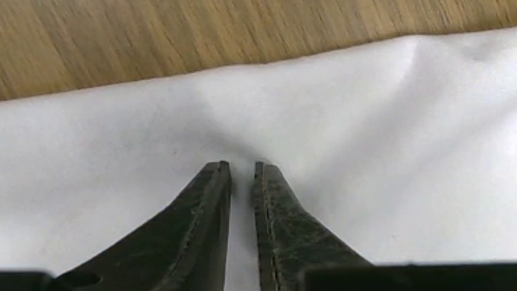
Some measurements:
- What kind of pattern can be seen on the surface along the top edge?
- It has a brown wood grain with darker streaks.
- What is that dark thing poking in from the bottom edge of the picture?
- It looks like a pair of dark gripper fingers with their tips close together.
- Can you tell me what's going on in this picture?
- A dark two-fingered gripper is positioned over a piece of white fabric lying on a wood-grain surface.
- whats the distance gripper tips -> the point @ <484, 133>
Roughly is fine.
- About 7 cm
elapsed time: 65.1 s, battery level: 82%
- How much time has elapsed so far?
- 65.1 seconds
